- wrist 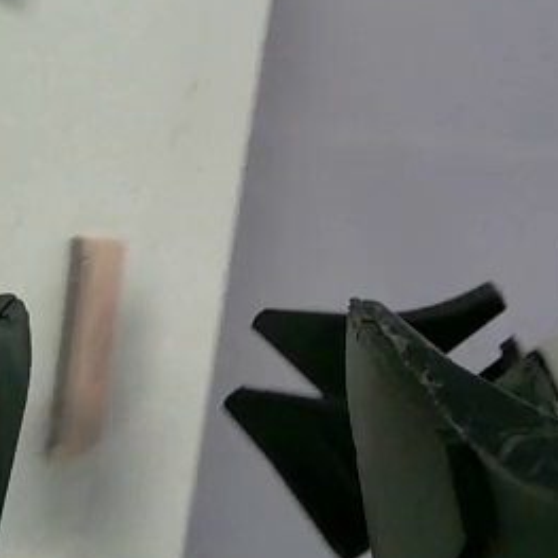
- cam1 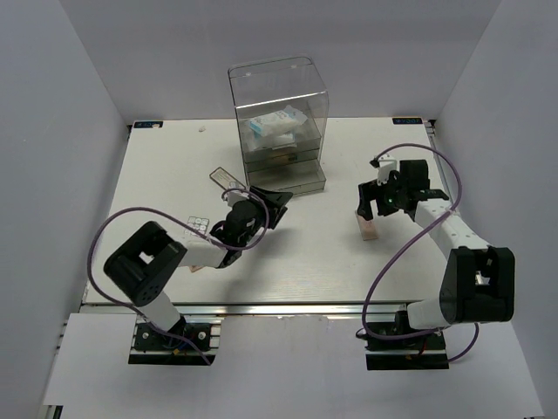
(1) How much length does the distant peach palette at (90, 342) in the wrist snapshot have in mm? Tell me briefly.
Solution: Approximately 103 mm.
